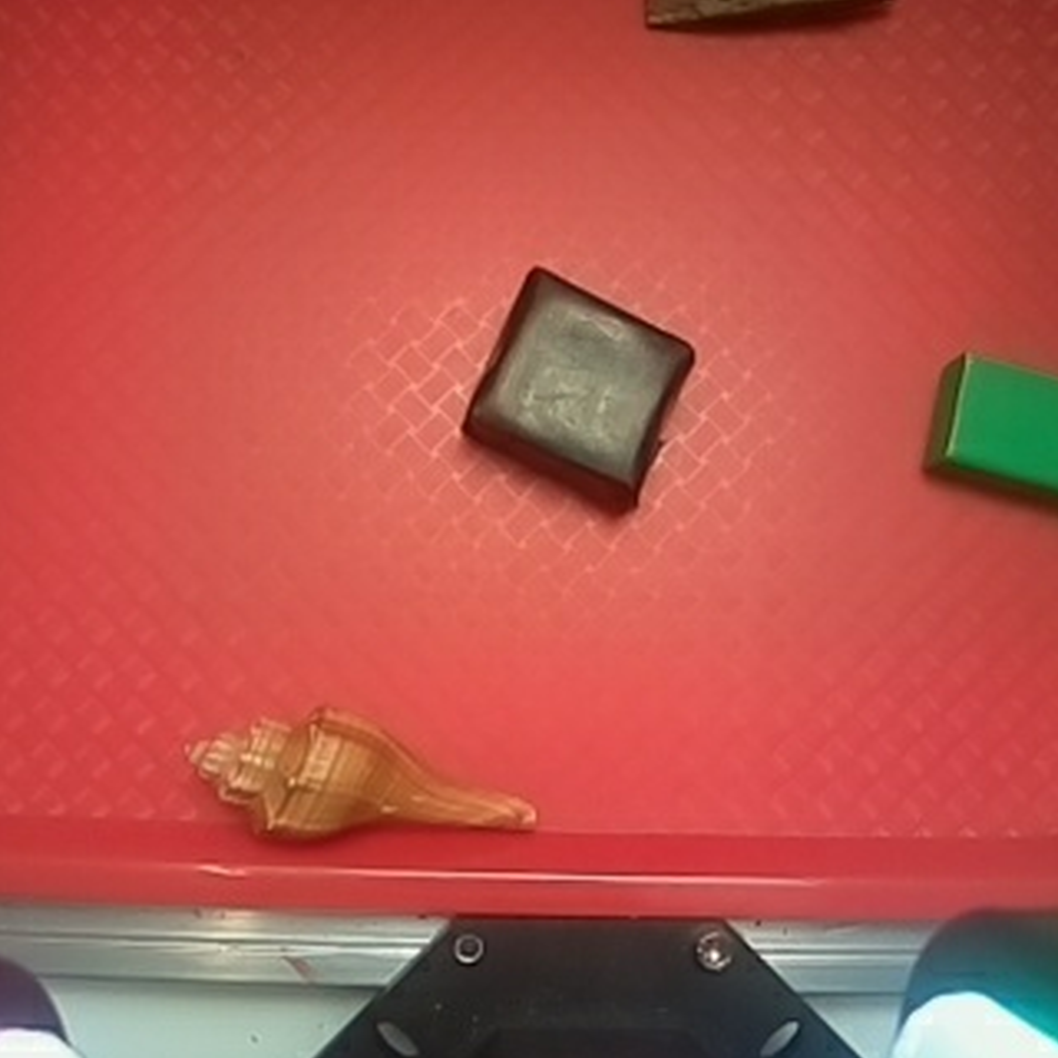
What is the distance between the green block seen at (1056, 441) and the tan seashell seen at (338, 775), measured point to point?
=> Close to 0.199 metres.
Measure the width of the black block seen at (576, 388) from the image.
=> It's about 0.045 metres across.
